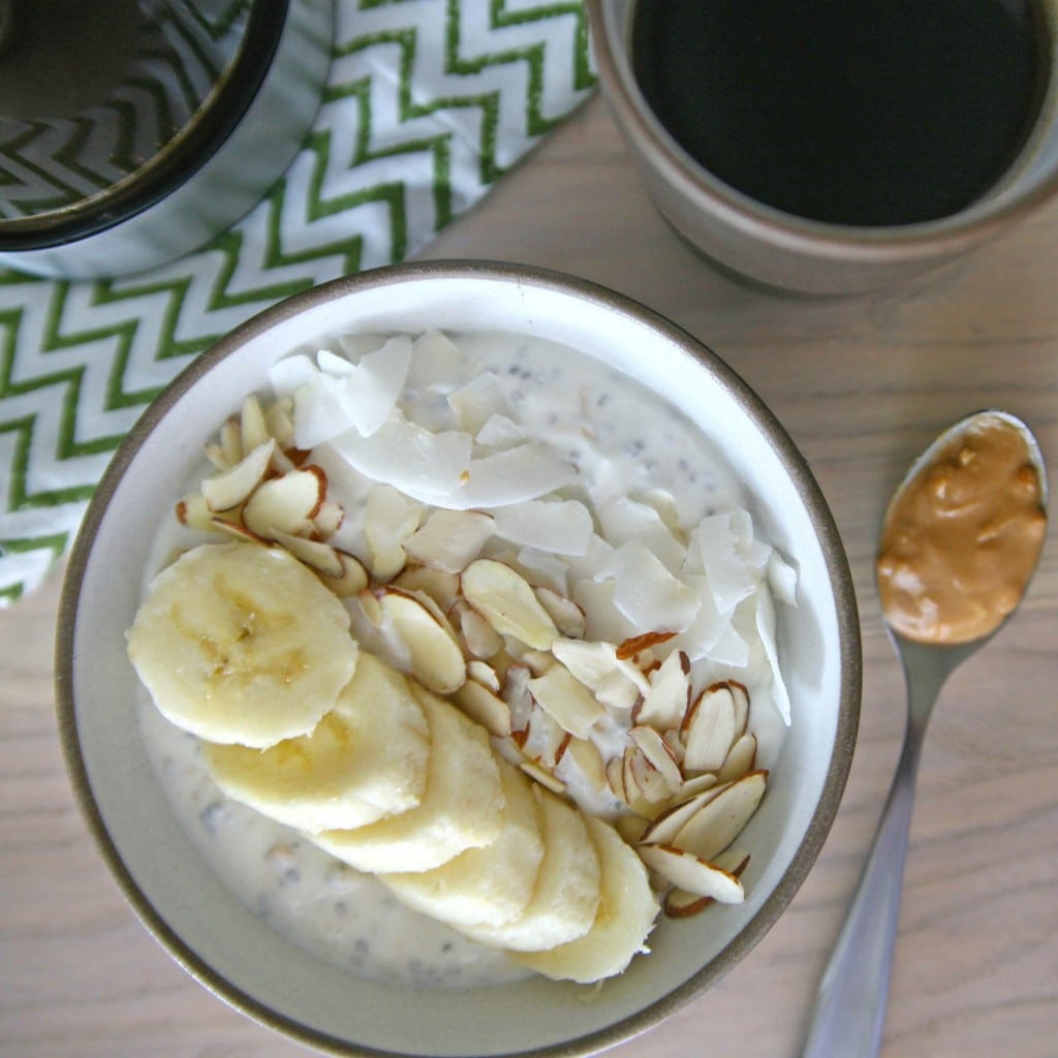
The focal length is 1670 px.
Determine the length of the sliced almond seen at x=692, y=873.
0.019 m.
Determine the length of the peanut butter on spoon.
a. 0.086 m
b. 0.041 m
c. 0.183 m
b. 0.041 m
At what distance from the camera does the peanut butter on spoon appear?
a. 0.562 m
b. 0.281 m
b. 0.281 m
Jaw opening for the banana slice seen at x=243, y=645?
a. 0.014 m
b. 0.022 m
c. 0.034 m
c. 0.034 m
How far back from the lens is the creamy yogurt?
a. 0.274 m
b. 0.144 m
a. 0.274 m
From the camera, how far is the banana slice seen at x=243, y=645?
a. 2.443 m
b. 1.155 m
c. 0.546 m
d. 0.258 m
d. 0.258 m
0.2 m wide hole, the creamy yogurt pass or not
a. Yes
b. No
a. Yes
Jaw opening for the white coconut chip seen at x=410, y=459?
0.011 m.
